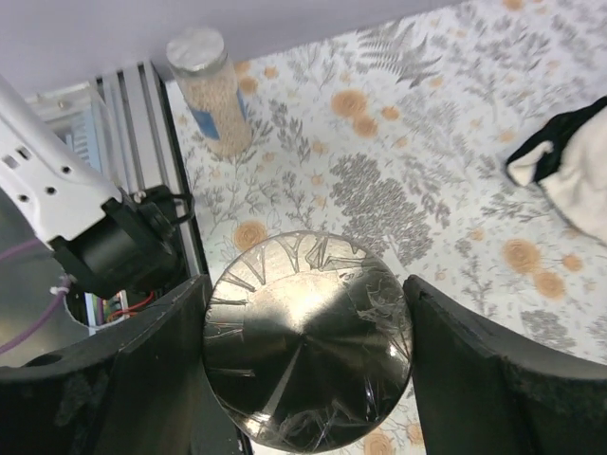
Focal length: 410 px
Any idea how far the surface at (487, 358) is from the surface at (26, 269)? 528mm
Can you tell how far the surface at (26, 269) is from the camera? 470mm
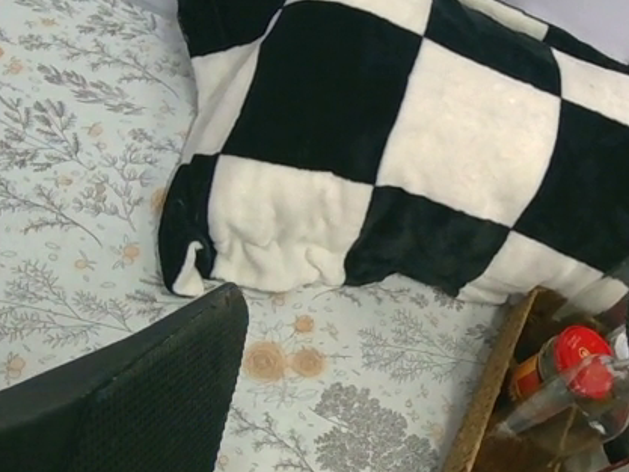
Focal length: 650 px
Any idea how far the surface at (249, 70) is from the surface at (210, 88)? 91mm
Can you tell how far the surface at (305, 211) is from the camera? 605mm
